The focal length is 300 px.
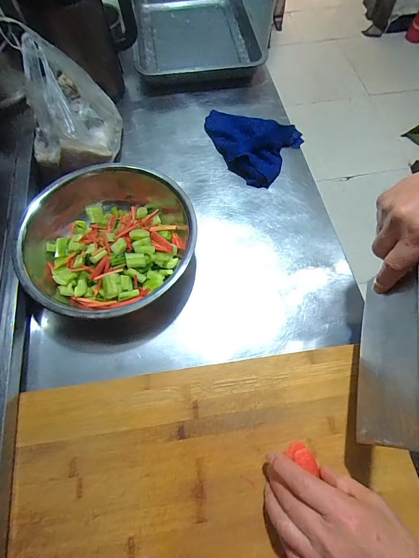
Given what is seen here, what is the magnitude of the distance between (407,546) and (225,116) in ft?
2.328

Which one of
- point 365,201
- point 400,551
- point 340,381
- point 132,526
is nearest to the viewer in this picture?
point 400,551

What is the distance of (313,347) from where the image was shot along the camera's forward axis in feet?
1.441

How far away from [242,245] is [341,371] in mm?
248

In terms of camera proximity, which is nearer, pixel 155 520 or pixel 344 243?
pixel 155 520

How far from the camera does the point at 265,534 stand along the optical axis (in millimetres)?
331

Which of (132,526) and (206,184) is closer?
(132,526)

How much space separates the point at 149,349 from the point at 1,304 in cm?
21.8

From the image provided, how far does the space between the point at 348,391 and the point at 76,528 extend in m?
0.362

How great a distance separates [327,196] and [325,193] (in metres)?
0.025

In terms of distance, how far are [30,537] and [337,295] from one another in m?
0.499

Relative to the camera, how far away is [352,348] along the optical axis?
0.412 metres

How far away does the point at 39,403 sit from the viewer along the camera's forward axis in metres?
0.393

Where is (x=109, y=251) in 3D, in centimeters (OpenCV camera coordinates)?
(-15.3, -4.2, 45.6)

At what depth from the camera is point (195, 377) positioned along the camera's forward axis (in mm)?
398

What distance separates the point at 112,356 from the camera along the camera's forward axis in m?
0.436

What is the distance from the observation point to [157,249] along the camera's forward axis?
0.470 metres

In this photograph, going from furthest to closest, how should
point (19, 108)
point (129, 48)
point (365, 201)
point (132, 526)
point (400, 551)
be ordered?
point (365, 201), point (129, 48), point (19, 108), point (132, 526), point (400, 551)

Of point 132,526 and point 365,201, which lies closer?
point 132,526

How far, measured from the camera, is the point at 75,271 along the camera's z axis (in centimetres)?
45.9

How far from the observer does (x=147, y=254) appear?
461 mm

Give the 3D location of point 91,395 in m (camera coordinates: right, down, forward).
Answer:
(-0.156, 0.154, 0.394)

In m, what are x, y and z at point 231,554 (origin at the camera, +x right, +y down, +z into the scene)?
(0.024, 0.300, 0.324)
